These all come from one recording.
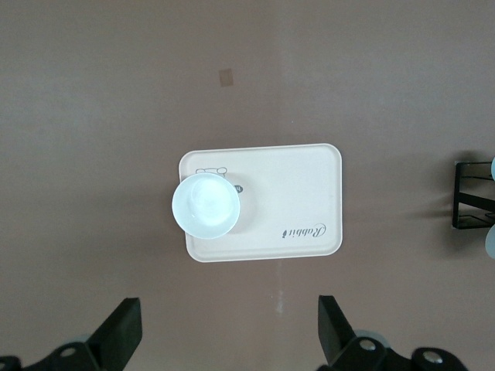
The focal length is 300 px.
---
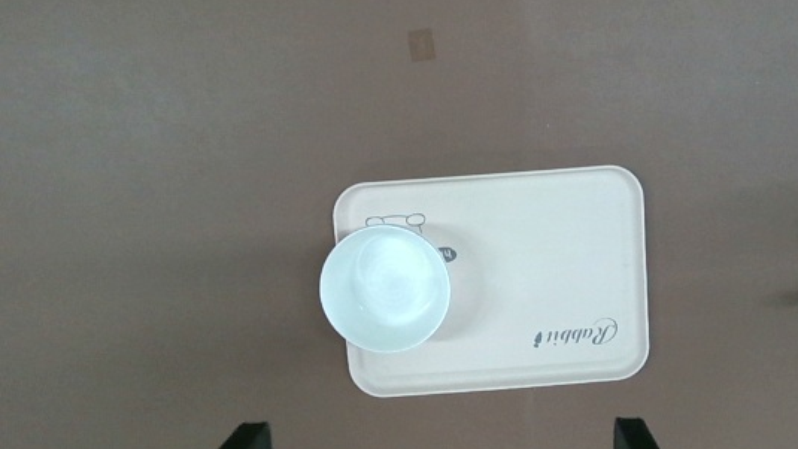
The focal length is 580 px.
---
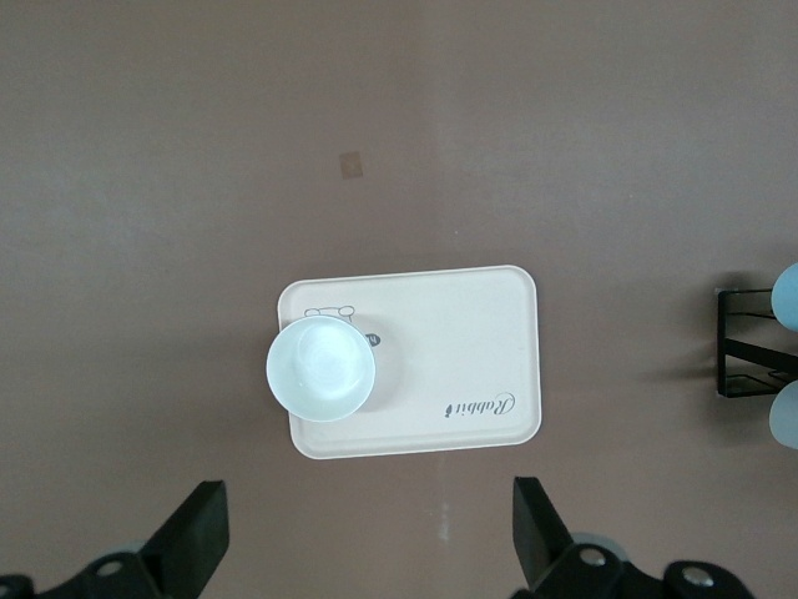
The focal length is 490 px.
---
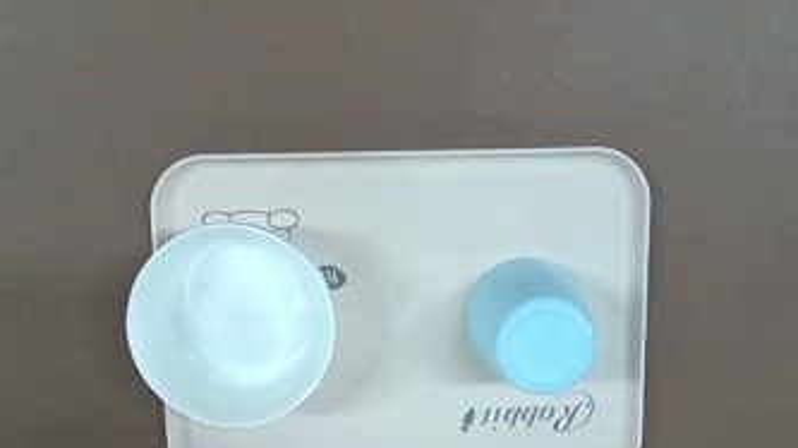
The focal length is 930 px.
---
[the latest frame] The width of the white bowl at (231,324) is 12 cm.
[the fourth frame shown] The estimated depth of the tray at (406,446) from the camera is 61 cm.
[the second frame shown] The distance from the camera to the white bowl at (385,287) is 57 cm.
